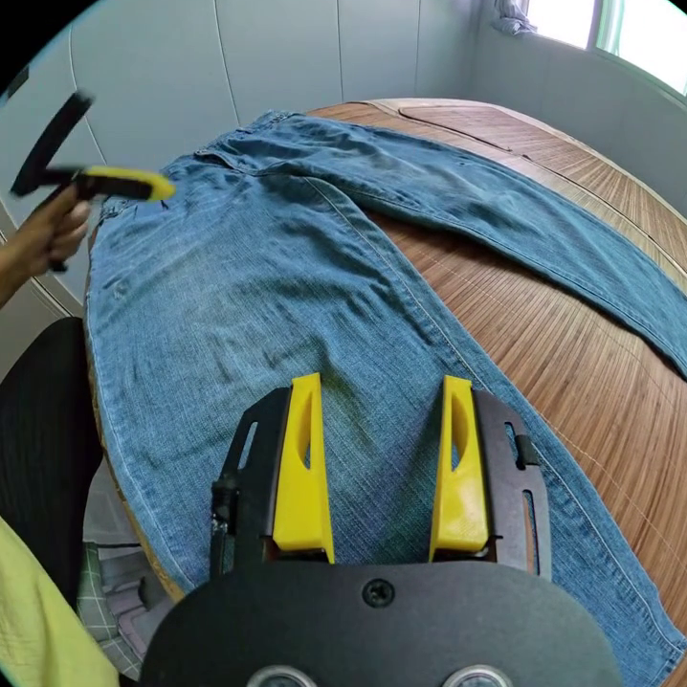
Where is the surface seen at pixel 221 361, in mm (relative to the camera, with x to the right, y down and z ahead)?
(-101, 12, 211)

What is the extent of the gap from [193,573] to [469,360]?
0.817ft

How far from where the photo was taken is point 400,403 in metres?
0.176

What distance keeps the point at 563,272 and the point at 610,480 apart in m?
0.221

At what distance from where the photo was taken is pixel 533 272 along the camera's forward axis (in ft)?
0.774

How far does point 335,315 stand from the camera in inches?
8.77

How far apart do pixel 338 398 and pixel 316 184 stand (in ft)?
0.929

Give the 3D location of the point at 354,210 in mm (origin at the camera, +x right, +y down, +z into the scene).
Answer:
(9, -151, 290)

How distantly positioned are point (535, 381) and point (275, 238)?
29.2 centimetres

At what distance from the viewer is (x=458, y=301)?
0.724ft

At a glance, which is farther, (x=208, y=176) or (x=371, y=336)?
(x=208, y=176)

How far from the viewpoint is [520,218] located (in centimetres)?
28.3

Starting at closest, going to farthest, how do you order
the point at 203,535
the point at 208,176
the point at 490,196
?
the point at 203,535 → the point at 490,196 → the point at 208,176

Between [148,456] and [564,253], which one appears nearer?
[148,456]

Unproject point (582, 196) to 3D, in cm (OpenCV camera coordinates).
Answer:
(44.3, -31.6, 35.3)

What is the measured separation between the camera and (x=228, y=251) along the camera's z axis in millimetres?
291

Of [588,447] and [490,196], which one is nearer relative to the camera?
[588,447]

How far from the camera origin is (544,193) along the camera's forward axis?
332 mm

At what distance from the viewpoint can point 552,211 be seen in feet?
0.985

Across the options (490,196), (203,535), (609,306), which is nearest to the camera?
(203,535)

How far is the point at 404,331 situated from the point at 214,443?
16.5cm

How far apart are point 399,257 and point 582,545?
286 millimetres

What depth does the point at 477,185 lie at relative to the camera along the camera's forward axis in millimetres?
332
